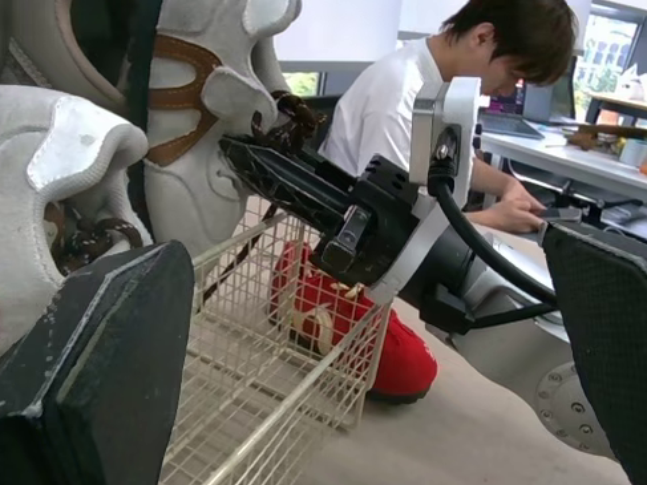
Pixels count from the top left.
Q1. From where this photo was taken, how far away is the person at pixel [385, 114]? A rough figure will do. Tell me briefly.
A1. Approximately 931mm.

